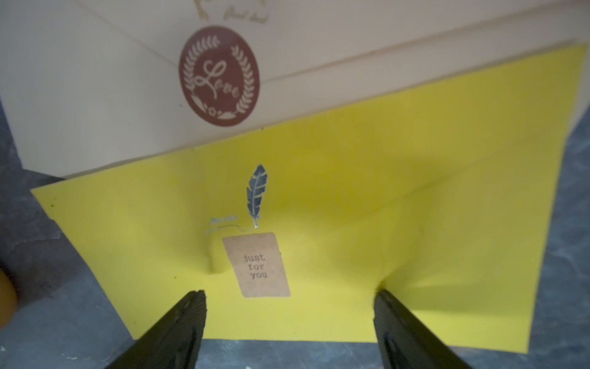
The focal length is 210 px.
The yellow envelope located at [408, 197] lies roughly 6.6 cm from the fingertips.
